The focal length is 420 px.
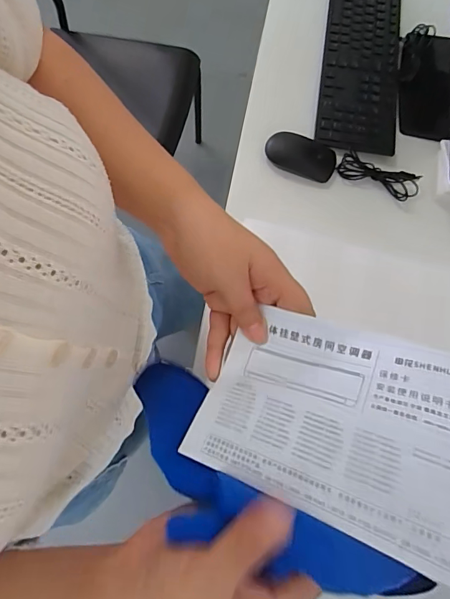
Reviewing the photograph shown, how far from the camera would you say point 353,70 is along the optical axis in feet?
2.103

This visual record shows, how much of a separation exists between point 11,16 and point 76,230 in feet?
0.442

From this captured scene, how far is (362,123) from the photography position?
2.072ft

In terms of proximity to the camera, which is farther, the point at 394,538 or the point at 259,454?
the point at 259,454

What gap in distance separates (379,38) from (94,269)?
69.1 cm

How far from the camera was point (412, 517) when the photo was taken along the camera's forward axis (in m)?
0.232

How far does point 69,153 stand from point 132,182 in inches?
3.97

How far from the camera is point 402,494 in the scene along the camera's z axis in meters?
0.239

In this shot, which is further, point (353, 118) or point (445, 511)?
point (353, 118)

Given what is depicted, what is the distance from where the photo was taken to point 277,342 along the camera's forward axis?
320mm

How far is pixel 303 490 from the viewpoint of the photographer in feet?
0.832

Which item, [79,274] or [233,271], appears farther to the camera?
[233,271]

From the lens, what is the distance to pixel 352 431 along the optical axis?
26.4cm

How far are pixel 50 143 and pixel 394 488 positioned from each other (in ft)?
0.817

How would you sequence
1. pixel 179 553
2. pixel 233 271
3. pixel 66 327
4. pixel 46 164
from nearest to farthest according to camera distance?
pixel 46 164 < pixel 66 327 < pixel 179 553 < pixel 233 271

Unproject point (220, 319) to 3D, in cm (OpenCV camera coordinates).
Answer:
(-0.4, 1.3, 34.0)

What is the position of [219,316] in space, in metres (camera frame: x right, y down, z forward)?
(-0.005, 0.010, 0.340)

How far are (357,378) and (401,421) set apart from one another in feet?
0.115

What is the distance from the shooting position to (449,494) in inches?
9.18

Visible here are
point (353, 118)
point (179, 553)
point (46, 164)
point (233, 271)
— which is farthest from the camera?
point (353, 118)

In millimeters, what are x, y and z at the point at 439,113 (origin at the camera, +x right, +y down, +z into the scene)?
(367, -320, 688)

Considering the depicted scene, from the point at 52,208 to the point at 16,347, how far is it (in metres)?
0.065

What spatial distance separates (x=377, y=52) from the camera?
25.60 inches
